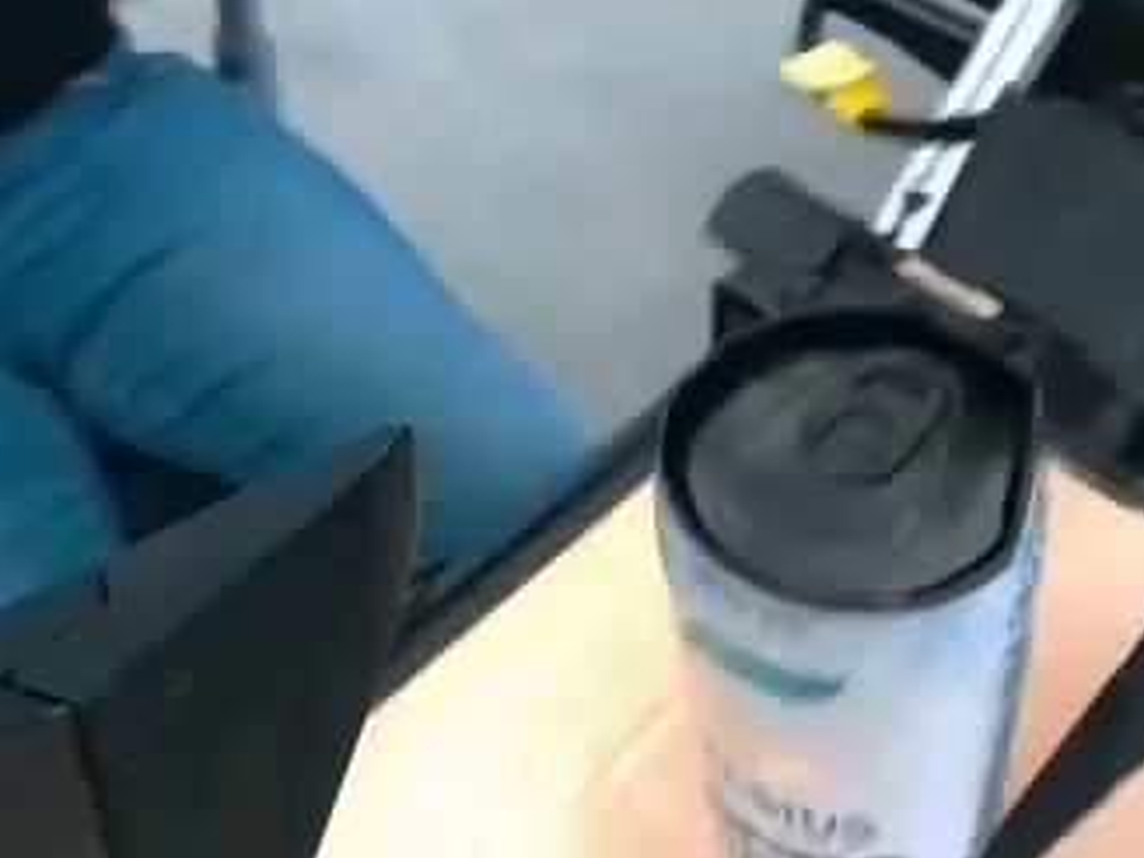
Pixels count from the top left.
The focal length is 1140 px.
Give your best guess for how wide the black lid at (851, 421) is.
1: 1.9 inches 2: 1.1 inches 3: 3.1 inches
1: 1.9 inches

